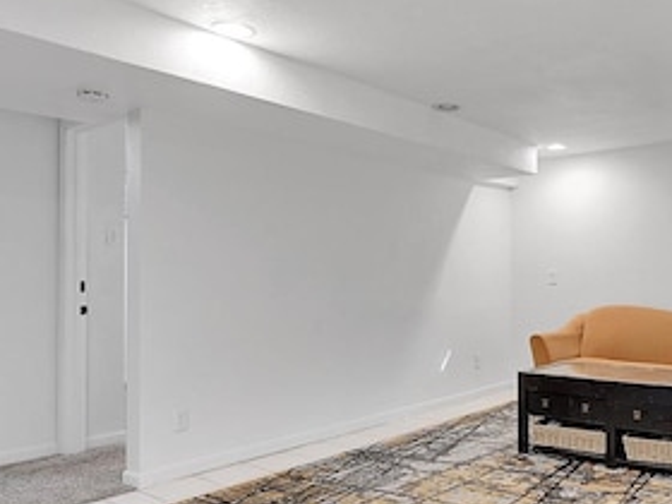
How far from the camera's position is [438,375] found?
19.2ft

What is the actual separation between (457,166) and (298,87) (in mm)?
2108

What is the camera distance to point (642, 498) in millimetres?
3255

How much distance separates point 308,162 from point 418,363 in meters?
1.95

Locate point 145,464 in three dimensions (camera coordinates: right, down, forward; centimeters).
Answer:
(-100, 116, 396)

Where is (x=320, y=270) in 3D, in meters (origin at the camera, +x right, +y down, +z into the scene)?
(-0.07, 0.13, 4.93)

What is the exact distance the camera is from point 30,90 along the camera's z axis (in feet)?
12.5

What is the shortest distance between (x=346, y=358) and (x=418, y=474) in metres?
1.36

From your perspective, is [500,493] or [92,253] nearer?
[500,493]

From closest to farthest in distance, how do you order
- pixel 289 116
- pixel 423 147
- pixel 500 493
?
pixel 500 493
pixel 289 116
pixel 423 147

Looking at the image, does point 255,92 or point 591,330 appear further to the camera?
point 591,330

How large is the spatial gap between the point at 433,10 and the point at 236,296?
2193 mm

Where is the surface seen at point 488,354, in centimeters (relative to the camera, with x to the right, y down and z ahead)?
(149, 99, 642)

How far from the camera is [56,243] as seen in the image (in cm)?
487

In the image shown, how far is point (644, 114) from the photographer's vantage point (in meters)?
4.62

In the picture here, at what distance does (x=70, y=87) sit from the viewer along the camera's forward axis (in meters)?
3.70

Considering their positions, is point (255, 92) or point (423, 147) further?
point (423, 147)

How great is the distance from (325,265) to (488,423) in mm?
1740

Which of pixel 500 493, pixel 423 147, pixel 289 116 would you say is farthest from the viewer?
pixel 423 147

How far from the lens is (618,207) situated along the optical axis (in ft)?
19.5

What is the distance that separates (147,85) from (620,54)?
2.40m

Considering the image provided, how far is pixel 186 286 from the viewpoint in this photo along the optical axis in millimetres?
4210

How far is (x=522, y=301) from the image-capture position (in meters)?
6.65
